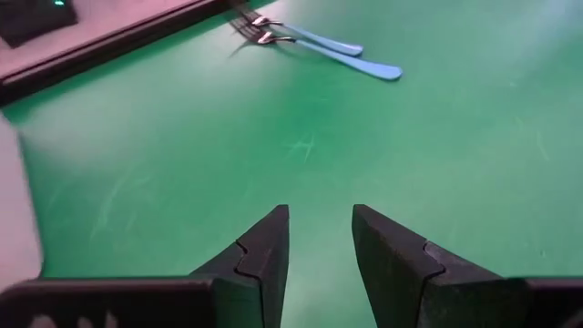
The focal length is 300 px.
The spot at pixel column 536, row 175 has a depth from the camera of 0.212 m.
The spot at pixel column 31, row 124 appears at a camera distance of 0.260 m.
From the camera's viewpoint, the closer of the spot at pixel column 439, row 260 and the spot at pixel column 23, row 61 is the spot at pixel column 439, row 260.
The straight-line distance between the spot at pixel column 23, row 61 and the spot at pixel column 31, row 124 is 0.090 m.
The segment joining the spot at pixel column 439, row 260 and the spot at pixel column 3, row 86 has a length of 0.387 m.
Of the spot at pixel column 460, row 212 and the spot at pixel column 296, row 88, the more distant from the viewpoint is the spot at pixel column 296, row 88.
